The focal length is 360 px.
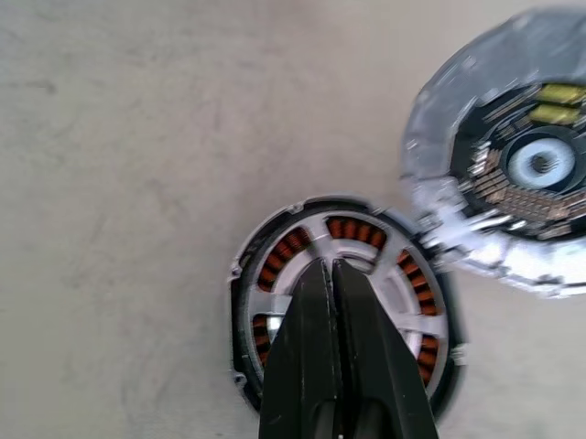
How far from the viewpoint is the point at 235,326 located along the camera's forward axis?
107 millimetres

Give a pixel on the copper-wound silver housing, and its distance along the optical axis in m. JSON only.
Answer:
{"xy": [244, 316], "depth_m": 0.107}

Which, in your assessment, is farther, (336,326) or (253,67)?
(253,67)

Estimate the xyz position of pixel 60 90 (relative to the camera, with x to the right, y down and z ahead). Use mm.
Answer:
(-97, -55, 152)

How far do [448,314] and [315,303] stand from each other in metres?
0.061

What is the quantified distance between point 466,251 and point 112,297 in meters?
0.120

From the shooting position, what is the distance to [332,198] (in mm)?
126

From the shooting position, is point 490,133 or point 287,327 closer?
point 287,327

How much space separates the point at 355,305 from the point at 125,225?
0.316ft

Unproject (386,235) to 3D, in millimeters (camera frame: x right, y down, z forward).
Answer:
(32, 5, 119)

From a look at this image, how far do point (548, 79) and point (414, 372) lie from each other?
10.0cm

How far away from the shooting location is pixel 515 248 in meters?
0.115

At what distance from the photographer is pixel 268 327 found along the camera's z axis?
10.8cm

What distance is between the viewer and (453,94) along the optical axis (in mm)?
117

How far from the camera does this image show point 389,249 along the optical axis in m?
0.117

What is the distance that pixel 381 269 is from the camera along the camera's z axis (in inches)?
4.59

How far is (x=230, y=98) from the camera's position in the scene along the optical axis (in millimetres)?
171

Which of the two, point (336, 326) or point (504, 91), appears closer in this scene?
point (336, 326)
